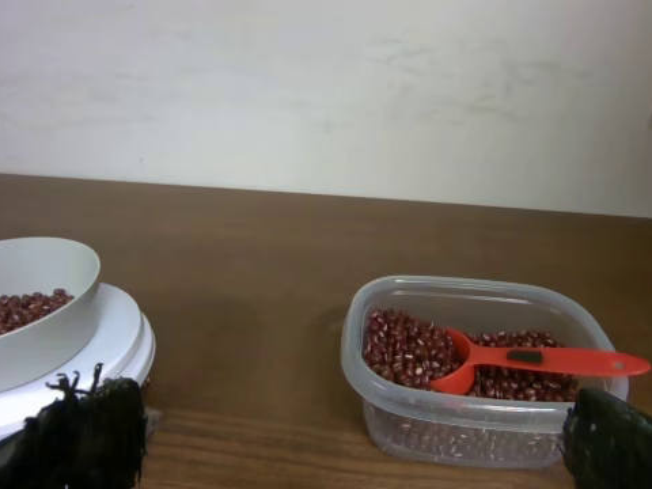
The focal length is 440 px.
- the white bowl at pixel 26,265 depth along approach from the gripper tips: 0.207m
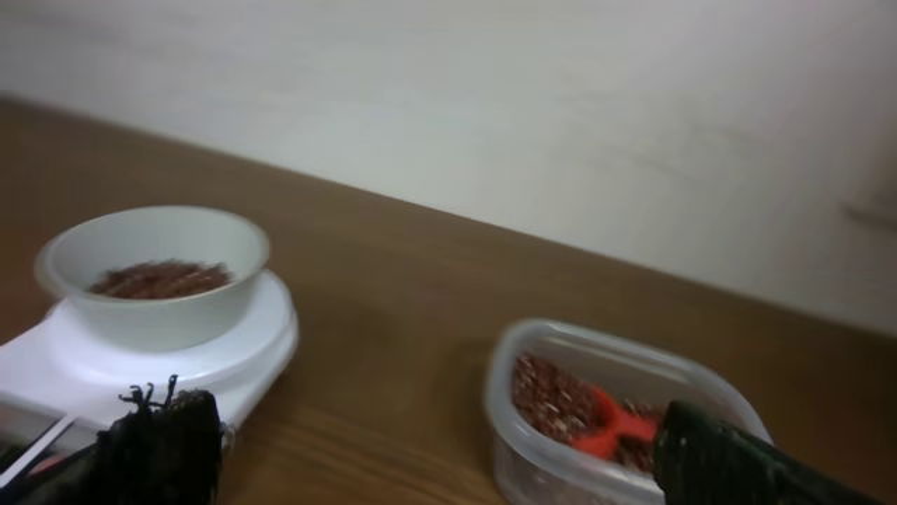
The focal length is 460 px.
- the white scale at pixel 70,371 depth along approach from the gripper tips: 0.136m
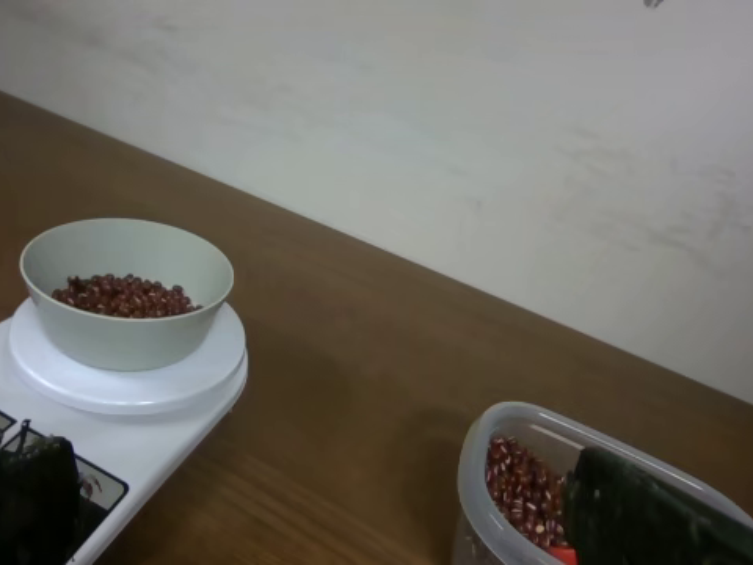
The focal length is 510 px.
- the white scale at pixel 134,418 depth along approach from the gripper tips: 0.155m
